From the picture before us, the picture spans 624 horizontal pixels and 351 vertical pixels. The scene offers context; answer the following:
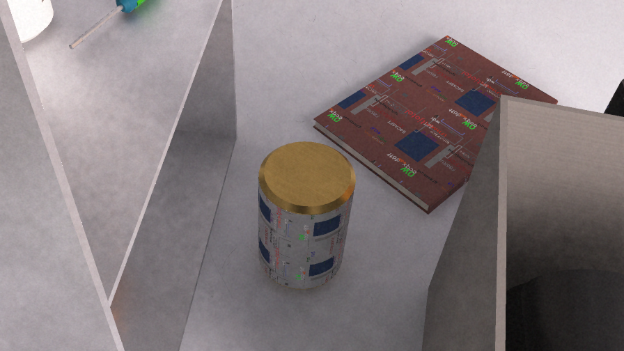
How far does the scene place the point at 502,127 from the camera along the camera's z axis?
0.367 m

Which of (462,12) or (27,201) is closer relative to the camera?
(27,201)

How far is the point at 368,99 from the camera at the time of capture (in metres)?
0.690

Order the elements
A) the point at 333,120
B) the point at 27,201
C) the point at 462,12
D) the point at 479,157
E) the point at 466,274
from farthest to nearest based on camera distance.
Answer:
the point at 462,12, the point at 333,120, the point at 479,157, the point at 466,274, the point at 27,201

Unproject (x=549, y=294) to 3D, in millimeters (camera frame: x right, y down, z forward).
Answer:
(140, 70, 376)

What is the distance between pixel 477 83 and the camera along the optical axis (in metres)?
0.720

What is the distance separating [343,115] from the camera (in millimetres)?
671

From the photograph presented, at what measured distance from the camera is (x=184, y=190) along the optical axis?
0.598 m

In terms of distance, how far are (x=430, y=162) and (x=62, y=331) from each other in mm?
405

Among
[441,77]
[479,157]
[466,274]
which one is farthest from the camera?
[441,77]

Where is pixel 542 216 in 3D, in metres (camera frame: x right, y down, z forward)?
(0.162, 0.029, 0.450)

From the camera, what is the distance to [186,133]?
0.648 meters

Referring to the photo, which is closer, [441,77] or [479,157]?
[479,157]

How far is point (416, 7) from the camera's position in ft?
2.749

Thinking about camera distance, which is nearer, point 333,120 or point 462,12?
point 333,120

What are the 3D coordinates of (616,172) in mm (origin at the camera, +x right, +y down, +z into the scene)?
(194, -2, 406)

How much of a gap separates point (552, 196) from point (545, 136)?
0.056m

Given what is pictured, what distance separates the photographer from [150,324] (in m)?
0.505

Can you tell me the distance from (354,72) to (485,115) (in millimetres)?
159

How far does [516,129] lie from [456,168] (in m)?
0.234

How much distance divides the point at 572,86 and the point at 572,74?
0.076 feet

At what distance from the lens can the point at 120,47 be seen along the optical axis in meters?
0.441

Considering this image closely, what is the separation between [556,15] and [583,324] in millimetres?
598
